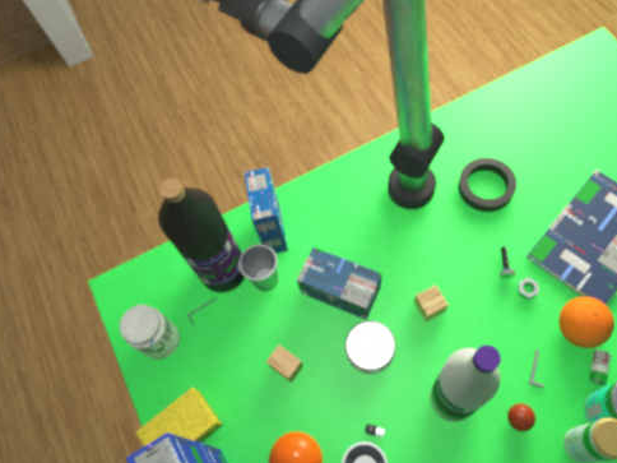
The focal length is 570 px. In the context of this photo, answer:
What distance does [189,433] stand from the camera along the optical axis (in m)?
0.903

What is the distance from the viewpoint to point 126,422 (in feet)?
5.714

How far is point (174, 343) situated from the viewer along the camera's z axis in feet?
3.217

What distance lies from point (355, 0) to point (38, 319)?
1.661 m

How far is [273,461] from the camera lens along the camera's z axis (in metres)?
0.849

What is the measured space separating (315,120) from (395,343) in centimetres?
135.5

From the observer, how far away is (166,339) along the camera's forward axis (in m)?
0.947

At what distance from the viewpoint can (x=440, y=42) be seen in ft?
7.379

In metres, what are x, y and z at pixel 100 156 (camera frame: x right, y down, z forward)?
(-0.782, -0.282, 2.168)

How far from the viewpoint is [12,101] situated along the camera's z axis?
7.613 ft

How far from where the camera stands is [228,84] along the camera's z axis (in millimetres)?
2256

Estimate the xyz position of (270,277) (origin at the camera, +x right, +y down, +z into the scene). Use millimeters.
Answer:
(-64, 78, 966)

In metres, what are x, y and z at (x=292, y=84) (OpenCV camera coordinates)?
(-0.062, -0.572, 2.227)

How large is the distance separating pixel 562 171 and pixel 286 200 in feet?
1.762

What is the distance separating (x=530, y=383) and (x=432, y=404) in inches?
6.58

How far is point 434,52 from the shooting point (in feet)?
7.317

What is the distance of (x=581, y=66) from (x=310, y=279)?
74.7 centimetres
